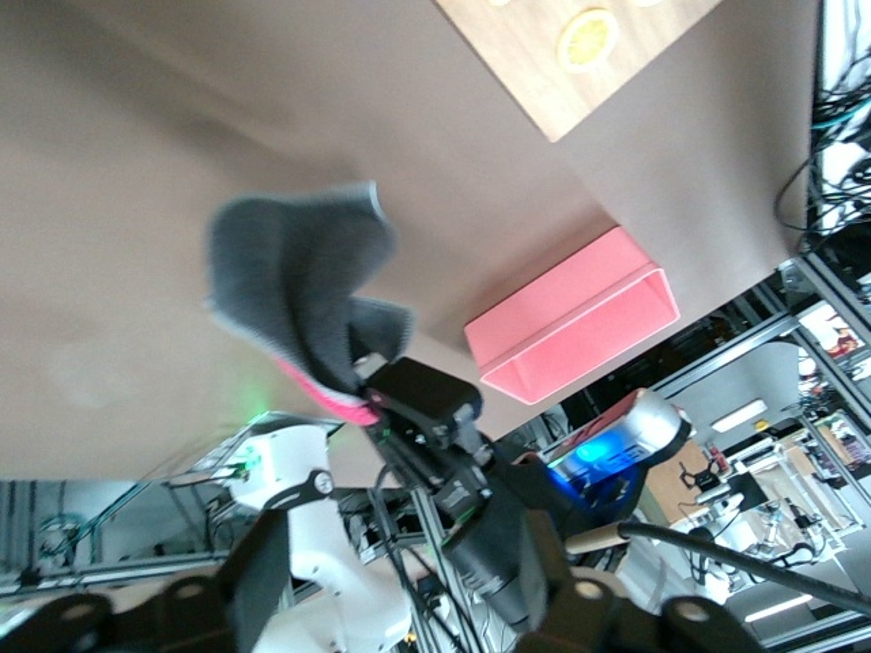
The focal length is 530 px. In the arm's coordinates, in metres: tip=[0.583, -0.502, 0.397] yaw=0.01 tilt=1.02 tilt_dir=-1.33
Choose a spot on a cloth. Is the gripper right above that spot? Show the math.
Cloth: pixel (300, 274)
Going straight down, the gripper lands: above the image
Offset right in the image ~ -0.017 m
Offset up in the image ~ -0.152 m
Image right, in the arm's axes = (cos(yaw), sin(yaw)) = (cos(0.01), sin(0.01)) = (1.000, 0.010)
Image up, in the arm's axes = (-sin(yaw), cos(yaw)) = (-0.010, 1.000)
Move = offset right * image right + offset up * image up = -0.017 * (1.000, 0.010) + (-0.152) * (-0.010, 1.000) = (-0.015, -0.152) m
New position = tip + move = (0.583, -0.502) + (-0.015, -0.152) = (0.568, -0.654) m
Distance to move = sqrt((-0.015)**2 + (-0.152)**2) = 0.153 m
Lined up (within 0.02 m)? 0.153 >= 0.02, so no
